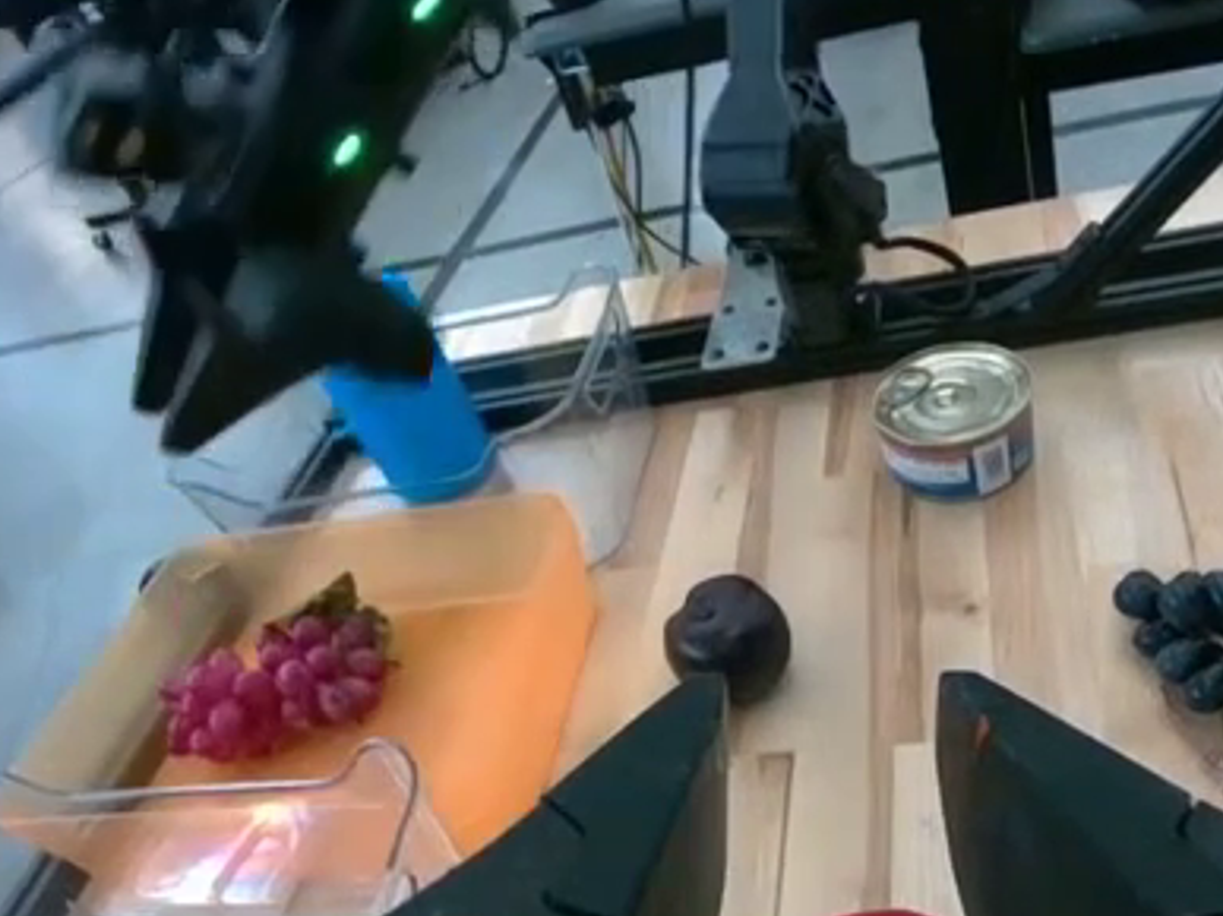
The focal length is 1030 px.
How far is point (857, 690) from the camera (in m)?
0.468
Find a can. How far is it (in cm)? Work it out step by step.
Location: (959, 390)
Edges: (876, 421), (1031, 421)
Size in the image = 1031 - 876 = 155 px
Physical size ≈ 7.9 cm
Depth = focal length * physical size / size in the image = 1030 * 7.9 / 155 = 52.5 cm
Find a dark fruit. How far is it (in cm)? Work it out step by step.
Location: (725, 630)
Edges: (679, 609), (786, 665)
Size in the image = sqrt((786 - 679)^2 + (665 - 609)^2) = 121 px
Physical size ≈ 5.4 cm
Depth = focal length * physical size / size in the image = 1030 * 5.4 / 121 = 46.0 cm
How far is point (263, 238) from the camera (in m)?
0.367
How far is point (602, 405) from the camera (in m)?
0.577
